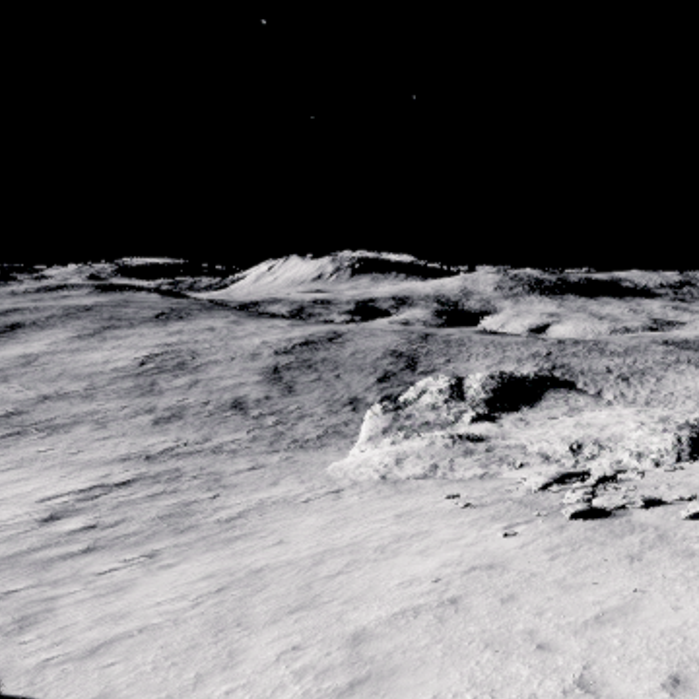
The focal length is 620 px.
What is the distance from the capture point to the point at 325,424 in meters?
55.3

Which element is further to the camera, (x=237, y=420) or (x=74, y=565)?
(x=237, y=420)

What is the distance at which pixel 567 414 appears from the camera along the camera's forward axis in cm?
4386

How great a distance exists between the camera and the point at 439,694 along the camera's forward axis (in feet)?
26.5

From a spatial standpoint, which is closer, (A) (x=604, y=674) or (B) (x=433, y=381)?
(A) (x=604, y=674)

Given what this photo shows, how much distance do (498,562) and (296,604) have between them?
15.2 ft

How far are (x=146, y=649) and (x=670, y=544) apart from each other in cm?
1100

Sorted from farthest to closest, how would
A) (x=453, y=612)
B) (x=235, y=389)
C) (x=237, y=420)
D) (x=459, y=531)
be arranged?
1. (x=235, y=389)
2. (x=237, y=420)
3. (x=459, y=531)
4. (x=453, y=612)

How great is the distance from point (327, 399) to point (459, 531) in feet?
158

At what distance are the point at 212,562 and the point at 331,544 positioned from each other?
335 centimetres

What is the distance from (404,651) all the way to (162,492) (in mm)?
24108

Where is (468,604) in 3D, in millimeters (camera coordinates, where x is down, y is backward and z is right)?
(4819, -11320, 2259)

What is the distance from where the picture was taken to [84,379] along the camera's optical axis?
78.6m

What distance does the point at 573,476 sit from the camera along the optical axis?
2606 cm

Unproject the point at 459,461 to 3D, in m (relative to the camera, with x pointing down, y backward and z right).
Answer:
(6.02, -32.25, 5.87)

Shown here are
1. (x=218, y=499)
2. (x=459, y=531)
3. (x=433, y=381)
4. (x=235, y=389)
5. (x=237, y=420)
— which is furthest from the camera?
(x=235, y=389)

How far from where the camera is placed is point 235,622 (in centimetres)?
1228

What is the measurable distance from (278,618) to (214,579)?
416cm

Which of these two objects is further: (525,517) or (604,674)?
(525,517)

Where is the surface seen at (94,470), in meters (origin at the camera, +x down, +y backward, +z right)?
(7.62, -39.06, -15.50)

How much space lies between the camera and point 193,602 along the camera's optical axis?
1403cm

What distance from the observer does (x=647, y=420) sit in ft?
116

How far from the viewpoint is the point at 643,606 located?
32.5 ft
